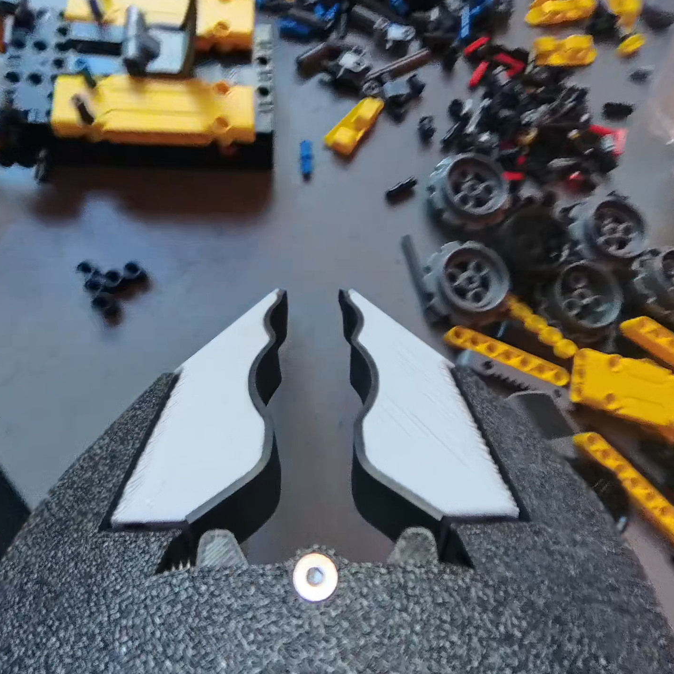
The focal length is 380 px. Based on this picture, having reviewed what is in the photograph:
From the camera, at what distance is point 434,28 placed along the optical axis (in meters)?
0.211

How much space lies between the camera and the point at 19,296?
14.9cm

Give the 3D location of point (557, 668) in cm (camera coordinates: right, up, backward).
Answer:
(2.5, -3.8, -4.5)

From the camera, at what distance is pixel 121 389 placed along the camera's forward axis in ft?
0.488

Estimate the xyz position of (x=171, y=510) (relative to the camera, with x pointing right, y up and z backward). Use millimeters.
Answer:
(-28, -29, -63)

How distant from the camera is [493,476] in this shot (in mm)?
71

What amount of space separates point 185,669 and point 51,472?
0.434 ft

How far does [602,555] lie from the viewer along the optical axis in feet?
0.200

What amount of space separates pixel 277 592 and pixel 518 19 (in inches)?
11.85

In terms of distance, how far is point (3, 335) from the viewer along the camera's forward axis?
5.73 inches

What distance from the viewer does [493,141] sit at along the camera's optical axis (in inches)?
7.76

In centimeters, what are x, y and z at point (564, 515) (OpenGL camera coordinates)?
(3.8, -3.0, -6.6)

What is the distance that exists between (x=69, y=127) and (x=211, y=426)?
0.133 m

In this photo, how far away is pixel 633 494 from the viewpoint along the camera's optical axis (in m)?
0.167

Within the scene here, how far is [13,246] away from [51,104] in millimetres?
59

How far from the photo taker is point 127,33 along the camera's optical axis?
13.7 cm

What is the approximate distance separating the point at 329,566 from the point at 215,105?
0.524 feet

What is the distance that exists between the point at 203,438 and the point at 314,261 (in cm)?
11.4
